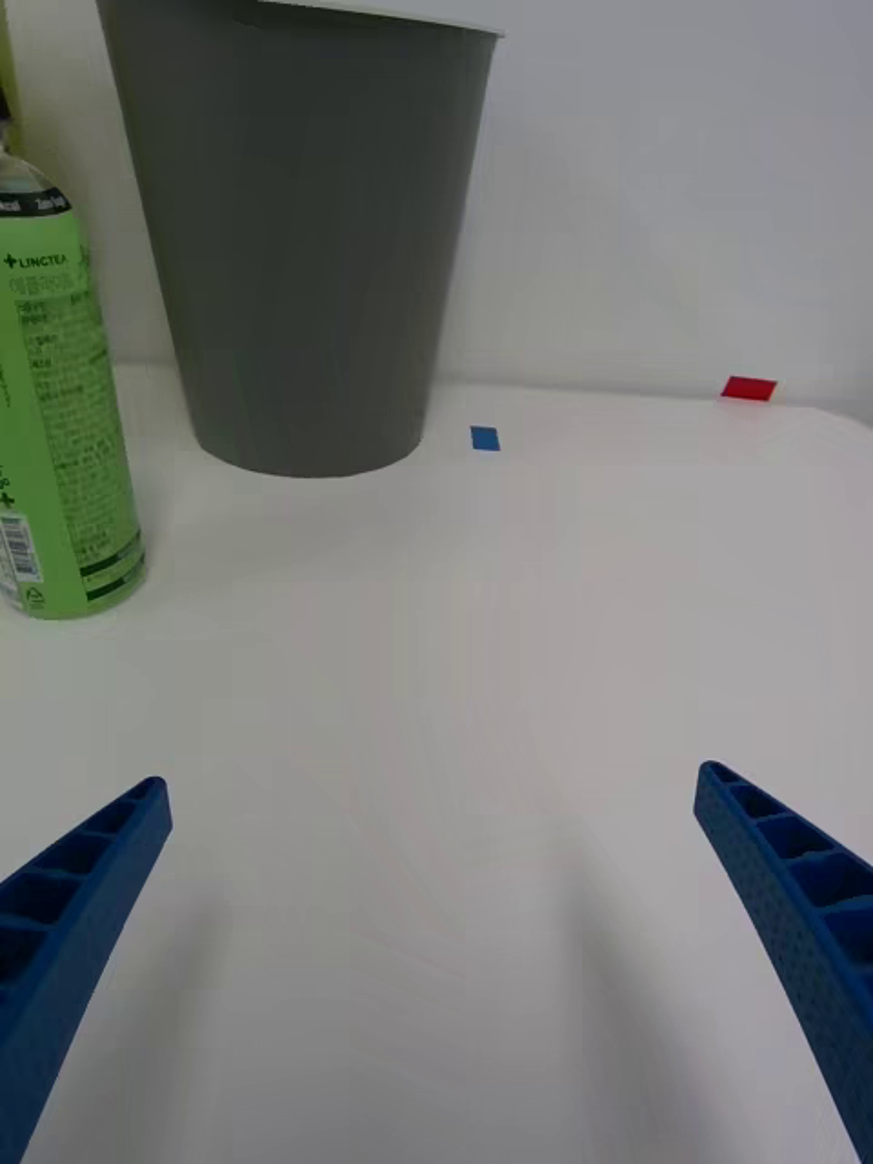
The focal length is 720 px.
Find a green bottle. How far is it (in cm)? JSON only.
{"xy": [59, 401], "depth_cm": 26.1}
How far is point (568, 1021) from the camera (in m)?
0.200
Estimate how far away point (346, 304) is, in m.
0.376
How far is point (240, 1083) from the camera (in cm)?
18.1
